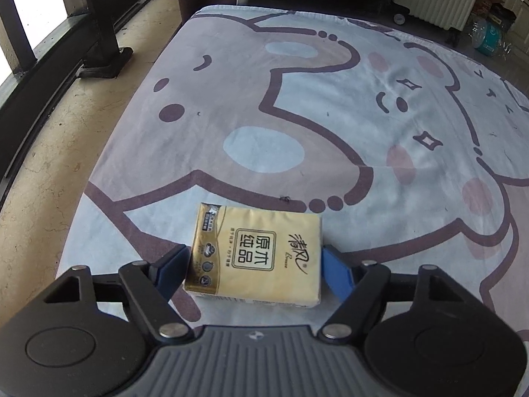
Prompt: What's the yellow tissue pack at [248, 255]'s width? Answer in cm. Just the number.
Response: 6.7

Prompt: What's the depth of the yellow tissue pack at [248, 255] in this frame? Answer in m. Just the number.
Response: 0.138

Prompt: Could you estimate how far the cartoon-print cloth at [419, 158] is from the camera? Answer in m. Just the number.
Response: 0.226

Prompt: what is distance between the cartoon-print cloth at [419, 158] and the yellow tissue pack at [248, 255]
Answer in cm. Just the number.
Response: 19.0

